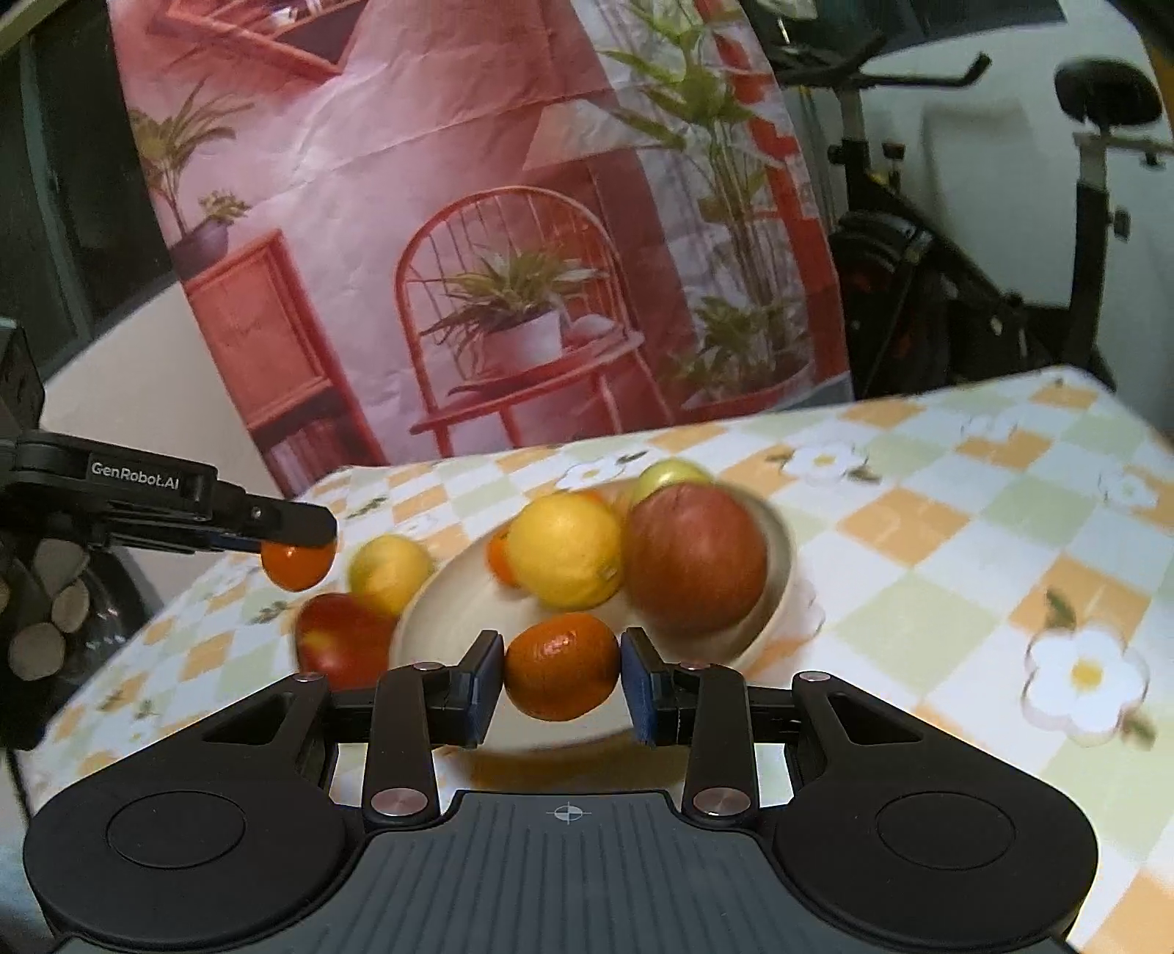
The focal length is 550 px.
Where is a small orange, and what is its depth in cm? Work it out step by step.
Location: (560, 676)
Endpoints: (561, 615), (561, 722)
Span in the image = 722 − 615 = 107 px
Physical span ≈ 2.7 cm
Distance from the camera = focal length × physical span / span in the image = 550 × 2.7 / 107 = 13.9 cm
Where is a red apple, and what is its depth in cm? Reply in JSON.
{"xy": [342, 640], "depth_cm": 24.1}
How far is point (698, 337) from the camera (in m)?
1.028
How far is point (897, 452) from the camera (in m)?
0.297
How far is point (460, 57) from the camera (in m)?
0.708
